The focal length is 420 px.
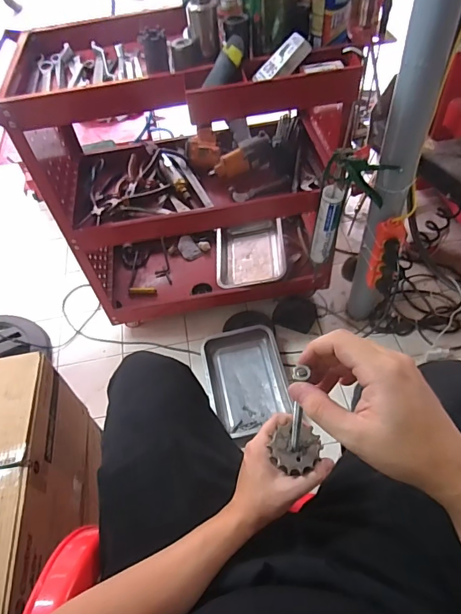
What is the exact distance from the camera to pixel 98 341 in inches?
52.49

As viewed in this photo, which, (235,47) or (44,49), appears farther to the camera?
(44,49)

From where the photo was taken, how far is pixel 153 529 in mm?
436

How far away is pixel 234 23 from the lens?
781mm

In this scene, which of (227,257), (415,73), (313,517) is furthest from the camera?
(227,257)

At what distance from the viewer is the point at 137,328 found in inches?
52.66

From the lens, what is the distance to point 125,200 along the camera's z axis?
1.114 meters

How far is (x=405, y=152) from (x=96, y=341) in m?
1.005

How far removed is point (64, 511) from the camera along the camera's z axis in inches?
26.28

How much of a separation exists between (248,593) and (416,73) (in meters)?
0.842

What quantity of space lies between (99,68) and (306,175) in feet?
1.837

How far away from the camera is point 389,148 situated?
889mm

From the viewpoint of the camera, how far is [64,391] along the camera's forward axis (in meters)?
0.778

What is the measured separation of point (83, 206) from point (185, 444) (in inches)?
35.62

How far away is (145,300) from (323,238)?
589 millimetres

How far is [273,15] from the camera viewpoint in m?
0.762

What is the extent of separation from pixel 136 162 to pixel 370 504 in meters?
1.077

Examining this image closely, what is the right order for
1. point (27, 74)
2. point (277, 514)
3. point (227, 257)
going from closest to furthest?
point (277, 514), point (27, 74), point (227, 257)

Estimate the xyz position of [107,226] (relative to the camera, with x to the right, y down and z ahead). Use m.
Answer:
(-0.415, -0.267, 1.438)

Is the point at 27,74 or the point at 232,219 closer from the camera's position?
the point at 27,74

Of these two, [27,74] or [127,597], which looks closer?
[127,597]

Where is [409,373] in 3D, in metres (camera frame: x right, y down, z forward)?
(0.116, 0.043, 0.267)

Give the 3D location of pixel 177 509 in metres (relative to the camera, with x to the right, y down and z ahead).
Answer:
(-0.058, 0.220, 0.437)
